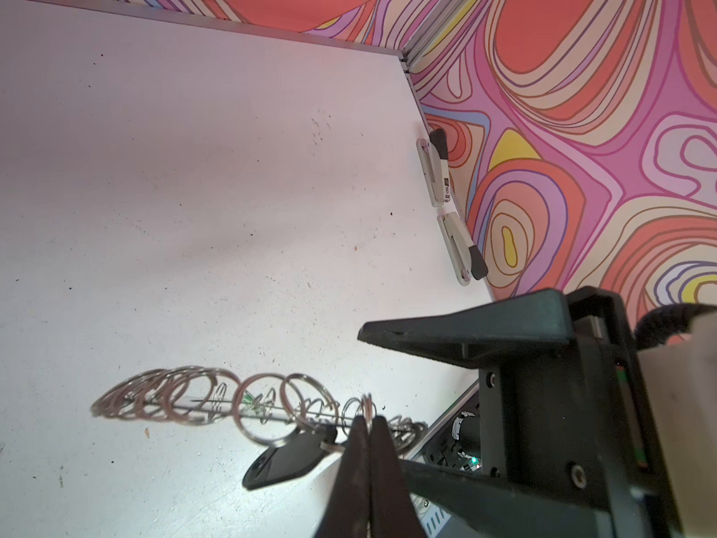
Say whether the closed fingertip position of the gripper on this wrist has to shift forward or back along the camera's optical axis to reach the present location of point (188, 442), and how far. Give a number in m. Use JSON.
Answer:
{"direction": "forward", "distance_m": 0.256}

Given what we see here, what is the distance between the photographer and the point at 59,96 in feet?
1.174

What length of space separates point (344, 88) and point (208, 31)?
0.246 meters

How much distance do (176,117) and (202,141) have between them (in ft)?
0.134

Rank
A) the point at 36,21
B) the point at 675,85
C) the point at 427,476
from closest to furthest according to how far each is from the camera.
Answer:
the point at 427,476
the point at 36,21
the point at 675,85

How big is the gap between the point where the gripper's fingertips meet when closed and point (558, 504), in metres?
0.059

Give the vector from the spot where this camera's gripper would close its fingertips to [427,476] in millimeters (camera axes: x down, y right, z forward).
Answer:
(13, 20, 3)

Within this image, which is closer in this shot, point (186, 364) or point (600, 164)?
point (186, 364)

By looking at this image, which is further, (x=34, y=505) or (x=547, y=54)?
(x=547, y=54)

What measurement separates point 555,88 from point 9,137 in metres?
0.801

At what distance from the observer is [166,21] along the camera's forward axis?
1.480 ft

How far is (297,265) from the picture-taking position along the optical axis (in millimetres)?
467

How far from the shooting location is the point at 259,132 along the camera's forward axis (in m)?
0.482

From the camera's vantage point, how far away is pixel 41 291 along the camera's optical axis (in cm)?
31.6

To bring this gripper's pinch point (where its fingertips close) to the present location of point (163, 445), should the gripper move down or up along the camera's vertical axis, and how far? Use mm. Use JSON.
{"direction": "down", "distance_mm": 131}

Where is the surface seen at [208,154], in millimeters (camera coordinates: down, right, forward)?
(-153, -213, 433)

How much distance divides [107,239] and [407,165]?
527 mm

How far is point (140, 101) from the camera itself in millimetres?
402

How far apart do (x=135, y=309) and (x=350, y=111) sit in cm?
48.1

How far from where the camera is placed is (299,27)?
1.916ft

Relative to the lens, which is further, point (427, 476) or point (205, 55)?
point (205, 55)

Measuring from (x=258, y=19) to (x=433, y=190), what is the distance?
44.6 centimetres

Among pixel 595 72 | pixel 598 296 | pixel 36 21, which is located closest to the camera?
pixel 598 296

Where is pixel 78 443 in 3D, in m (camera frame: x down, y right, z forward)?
(0.160, -0.275, 0.306)

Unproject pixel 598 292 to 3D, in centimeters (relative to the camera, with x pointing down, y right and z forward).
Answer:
(0.9, 9.7, 11.9)

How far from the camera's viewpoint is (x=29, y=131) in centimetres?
33.8

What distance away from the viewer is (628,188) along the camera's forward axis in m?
0.512
